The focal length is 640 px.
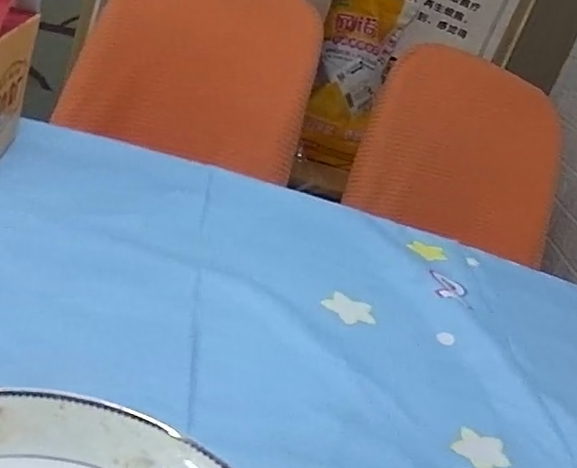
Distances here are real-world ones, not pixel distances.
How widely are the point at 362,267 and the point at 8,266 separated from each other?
262 mm

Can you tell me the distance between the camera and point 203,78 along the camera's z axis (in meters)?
0.937

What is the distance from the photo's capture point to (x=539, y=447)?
357 millimetres

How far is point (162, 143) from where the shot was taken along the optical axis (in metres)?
0.954

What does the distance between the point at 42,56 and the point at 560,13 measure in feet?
4.045

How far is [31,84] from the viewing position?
4.776ft

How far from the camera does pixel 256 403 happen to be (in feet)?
1.027

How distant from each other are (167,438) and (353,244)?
1.063 ft

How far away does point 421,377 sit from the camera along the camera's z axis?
0.384 meters

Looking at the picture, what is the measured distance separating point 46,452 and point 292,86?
0.788m

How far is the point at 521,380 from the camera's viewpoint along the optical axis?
1.374 feet

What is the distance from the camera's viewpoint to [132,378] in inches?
11.75

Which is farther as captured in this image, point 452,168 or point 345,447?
point 452,168

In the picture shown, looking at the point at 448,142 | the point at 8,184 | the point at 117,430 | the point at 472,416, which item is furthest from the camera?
the point at 448,142

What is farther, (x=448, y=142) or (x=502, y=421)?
(x=448, y=142)

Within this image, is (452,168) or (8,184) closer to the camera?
(8,184)

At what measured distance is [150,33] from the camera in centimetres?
92.3

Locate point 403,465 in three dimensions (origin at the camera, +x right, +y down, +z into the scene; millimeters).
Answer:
(59, 117, 307)

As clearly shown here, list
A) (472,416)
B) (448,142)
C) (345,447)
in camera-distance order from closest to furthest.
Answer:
(345,447) → (472,416) → (448,142)

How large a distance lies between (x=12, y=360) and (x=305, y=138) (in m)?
1.083

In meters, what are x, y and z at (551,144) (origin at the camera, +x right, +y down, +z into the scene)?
(0.463, -0.169, 1.058)

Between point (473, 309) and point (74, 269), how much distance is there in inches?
11.91

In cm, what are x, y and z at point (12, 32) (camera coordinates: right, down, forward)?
(-18.5, -14.2, 38.9)
